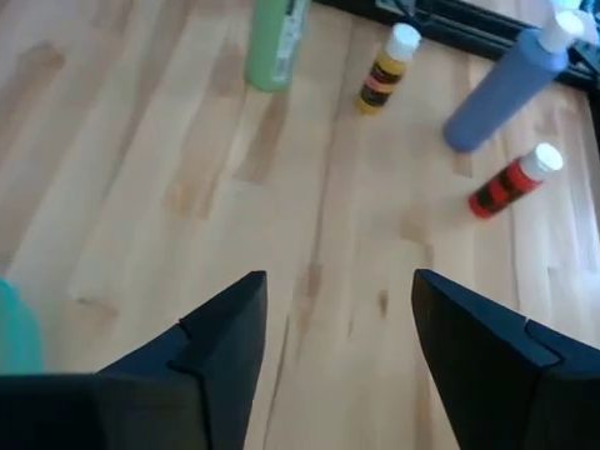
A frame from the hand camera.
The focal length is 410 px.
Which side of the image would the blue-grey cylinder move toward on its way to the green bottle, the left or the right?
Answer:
Left.
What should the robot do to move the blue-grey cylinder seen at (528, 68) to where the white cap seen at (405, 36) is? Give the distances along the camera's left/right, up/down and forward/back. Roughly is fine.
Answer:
10 centimetres to the left, 4 centimetres up, 2 centimetres forward.
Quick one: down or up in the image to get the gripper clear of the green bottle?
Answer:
Down.
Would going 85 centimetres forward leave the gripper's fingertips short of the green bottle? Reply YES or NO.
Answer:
NO.
